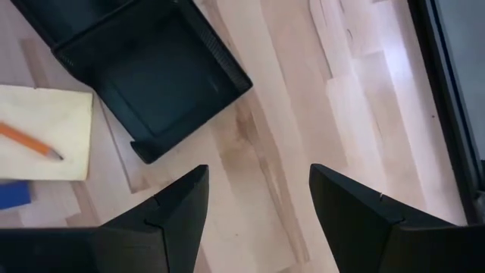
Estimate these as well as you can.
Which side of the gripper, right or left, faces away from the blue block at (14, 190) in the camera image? Right
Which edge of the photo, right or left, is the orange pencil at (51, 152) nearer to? Left
